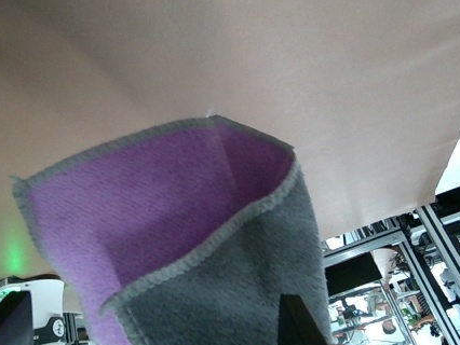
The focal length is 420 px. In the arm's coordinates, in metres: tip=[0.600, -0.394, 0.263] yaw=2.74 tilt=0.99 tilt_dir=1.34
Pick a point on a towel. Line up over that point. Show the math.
Towel: at (189, 262)
Where the gripper would land: (153, 304)
Error right in the image ≈ 0.018 m
Error up in the image ≈ 0.000 m
Image right, in the arm's axes = (cos(yaw), sin(yaw)) = (cos(2.74), sin(2.74)) = (-0.920, 0.391)
Image up, in the arm's axes = (-sin(yaw), cos(yaw)) = (-0.391, -0.920)
Move = error right × image right + error up × image up = 0.018 × (-0.920, 0.391) + 0.000 × (-0.391, -0.920) = (-0.017, 0.007) m
Goal = tip + move = (0.600, -0.394) + (-0.017, 0.007) = (0.583, -0.387) m
Distance to move = √((-0.017)² + 0.007²) = 0.018 m
Lined up before the move (within 0.02 m)? 0.018 < 0.02, so yes
